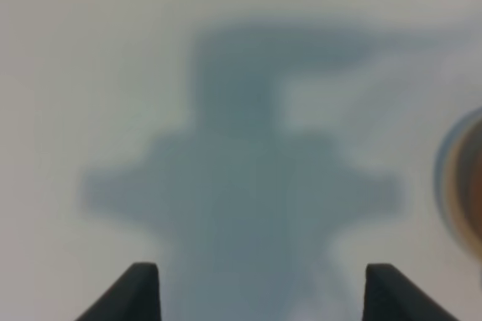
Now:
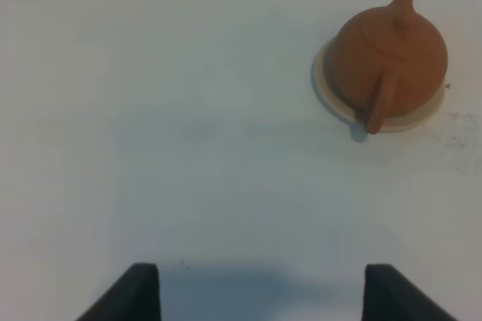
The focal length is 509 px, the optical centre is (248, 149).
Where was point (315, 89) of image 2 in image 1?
[445, 201]
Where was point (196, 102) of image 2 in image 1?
[280, 201]
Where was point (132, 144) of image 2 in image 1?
[194, 259]
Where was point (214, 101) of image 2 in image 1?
[304, 203]
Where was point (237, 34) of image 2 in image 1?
[347, 95]
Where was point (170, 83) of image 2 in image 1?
[250, 168]
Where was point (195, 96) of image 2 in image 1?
[280, 192]
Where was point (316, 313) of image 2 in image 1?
out of view
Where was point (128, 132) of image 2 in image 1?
[190, 238]
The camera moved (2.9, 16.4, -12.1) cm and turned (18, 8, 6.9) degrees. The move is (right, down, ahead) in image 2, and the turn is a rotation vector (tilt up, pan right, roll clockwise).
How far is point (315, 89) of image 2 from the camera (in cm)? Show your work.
Same point in image 1: (445, 201)
Lens distortion: small
Corrected for the turn = (445, 201) rotated by (-18, -8, -6.9) degrees = (393, 345)
Parallax in y = 345 - 89 = 256 px
Pixels from centre = 345 - 149 = 196 px
Depth = (focal length × move down - pixels from centre × move ahead) / parallax = (509 × 16.4 - 196 × (-12.1)) / 256 = (8347.6 - (-2371.6)) / 256 = 10719.2 / 256 = 41.9 cm
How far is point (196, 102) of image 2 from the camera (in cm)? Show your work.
Same point in image 1: (280, 201)
Lens distortion: small
Corrected for the turn = (280, 201) rotated by (-18, -8, -6.9) degrees = (225, 373)
Parallax in y = 373 - 102 = 271 px
Pixels from centre = 373 - 149 = 224 px
Depth = (focal length × move down - pixels from centre × move ahead) / parallax = (509 × 16.4 - 224 × (-12.1)) / 271 = (8347.6 - (-2710.4)) / 271 = 11058 / 271 = 40.8 cm
